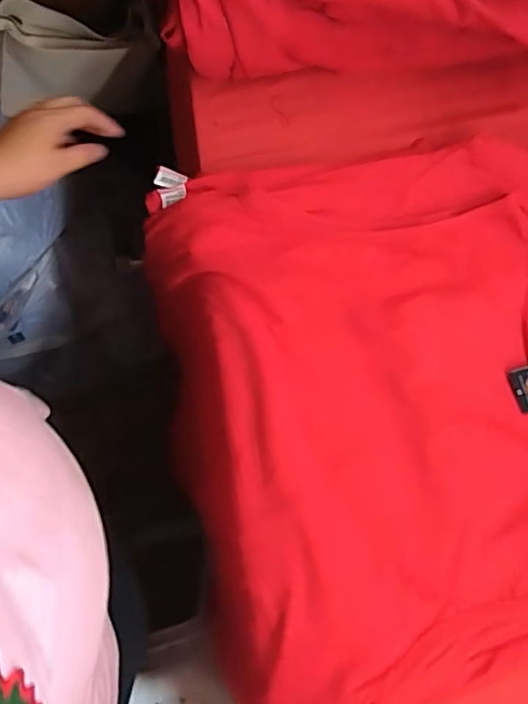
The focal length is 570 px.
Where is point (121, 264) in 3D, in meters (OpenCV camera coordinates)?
(-0.285, -0.186, 1.129)

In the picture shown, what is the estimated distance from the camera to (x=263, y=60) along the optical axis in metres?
0.559

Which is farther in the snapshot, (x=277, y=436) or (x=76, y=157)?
(x=277, y=436)

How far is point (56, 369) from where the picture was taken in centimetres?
116.8

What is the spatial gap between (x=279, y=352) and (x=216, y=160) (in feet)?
0.722

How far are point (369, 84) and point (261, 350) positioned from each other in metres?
0.340

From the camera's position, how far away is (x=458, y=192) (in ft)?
1.971

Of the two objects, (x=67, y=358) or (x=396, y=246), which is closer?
(x=396, y=246)

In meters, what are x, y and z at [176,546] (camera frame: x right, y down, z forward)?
(-0.168, 0.338, 1.214)

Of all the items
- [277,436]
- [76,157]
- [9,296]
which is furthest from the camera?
[9,296]

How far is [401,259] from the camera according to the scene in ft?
1.970

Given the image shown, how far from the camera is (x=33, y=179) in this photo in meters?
0.498

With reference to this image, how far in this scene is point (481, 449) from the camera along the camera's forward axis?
59.0 centimetres

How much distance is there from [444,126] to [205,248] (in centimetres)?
32.7

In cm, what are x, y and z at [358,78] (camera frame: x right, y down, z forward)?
(11.4, -32.8, 62.6)

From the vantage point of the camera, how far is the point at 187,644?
824 millimetres

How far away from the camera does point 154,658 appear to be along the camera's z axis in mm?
809

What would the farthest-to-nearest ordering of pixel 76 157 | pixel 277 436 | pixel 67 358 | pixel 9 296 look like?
pixel 67 358
pixel 9 296
pixel 277 436
pixel 76 157

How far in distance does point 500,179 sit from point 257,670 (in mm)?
519

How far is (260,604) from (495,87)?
0.602 metres

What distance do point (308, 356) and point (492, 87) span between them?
399 mm

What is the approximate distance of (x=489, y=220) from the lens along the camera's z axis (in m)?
0.603
